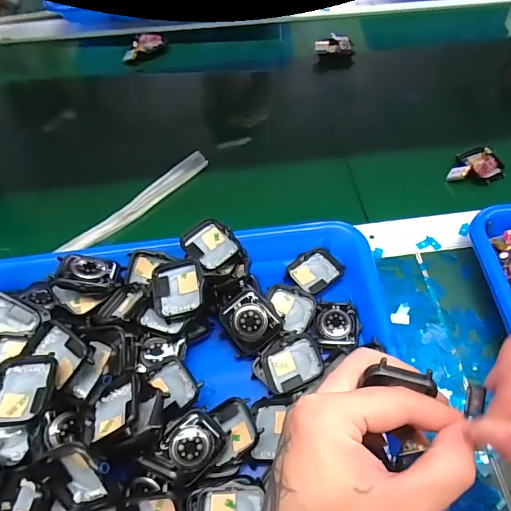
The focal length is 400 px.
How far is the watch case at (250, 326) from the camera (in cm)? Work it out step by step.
Opposite edges: (230, 300), (267, 344)
Real size ~ 4.3 cm
Size in the image = sqrt((267 - 230)**2 + (344 - 300)**2) = 57 px
Distance = focal length * real size / size in the image = 400 * 4.3 / 57 = 30.2 cm
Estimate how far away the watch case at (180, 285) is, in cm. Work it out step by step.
Opposite edges: (177, 261), (177, 318)
Real size ~ 4.3 cm
Size in the image = 318 - 261 = 57 px
Distance = focal length * real size / size in the image = 400 * 4.3 / 57 = 30.2 cm
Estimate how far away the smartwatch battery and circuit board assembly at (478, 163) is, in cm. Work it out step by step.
Opposite edges: (448, 172), (504, 172)
Real size ~ 6.0 cm
Size in the image = 504 - 448 = 56 px
Distance = focal length * real size / size in the image = 400 * 6.0 / 56 = 42.9 cm
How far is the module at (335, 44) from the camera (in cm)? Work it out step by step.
Opposite edges: (313, 44), (352, 44)
Real size ~ 5.2 cm
Size in the image = 352 - 313 = 39 px
Distance = focal length * real size / size in the image = 400 * 5.2 / 39 = 53.3 cm
